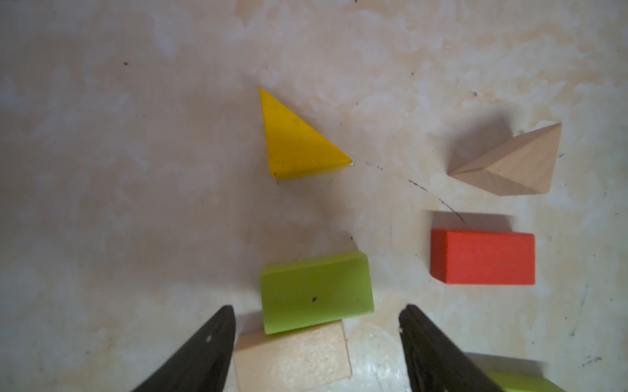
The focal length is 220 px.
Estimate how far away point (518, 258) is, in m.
0.133
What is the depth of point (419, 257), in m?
0.141
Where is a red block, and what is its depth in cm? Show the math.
Position in the image: (474, 257)
Edge pixels: (430, 256), (535, 258)
Span in pixels = √((535 − 430)² + (258 − 256)²) = 105 px
Physical span ≈ 6.2 cm
Distance = focal length × physical span ÷ span in pixels = 220 × 6.2 ÷ 105 = 13.0 cm
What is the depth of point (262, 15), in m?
0.138
